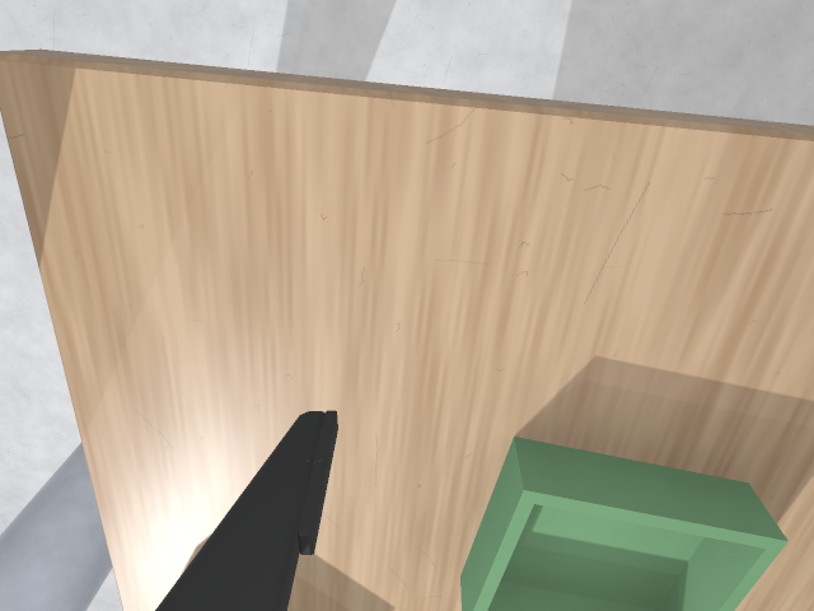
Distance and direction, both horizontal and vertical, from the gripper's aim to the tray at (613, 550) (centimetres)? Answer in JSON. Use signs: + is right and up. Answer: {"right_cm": 5.4, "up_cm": -13.7}
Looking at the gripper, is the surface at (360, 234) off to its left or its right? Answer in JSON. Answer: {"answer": "left"}
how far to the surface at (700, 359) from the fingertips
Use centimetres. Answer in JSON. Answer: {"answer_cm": 11.5}
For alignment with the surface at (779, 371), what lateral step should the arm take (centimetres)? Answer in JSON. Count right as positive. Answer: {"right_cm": 9.9}
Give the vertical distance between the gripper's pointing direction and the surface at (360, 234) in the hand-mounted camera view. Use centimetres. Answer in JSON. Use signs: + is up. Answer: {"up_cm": 1.0}
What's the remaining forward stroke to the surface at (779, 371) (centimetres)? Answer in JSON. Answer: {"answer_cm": 8.3}
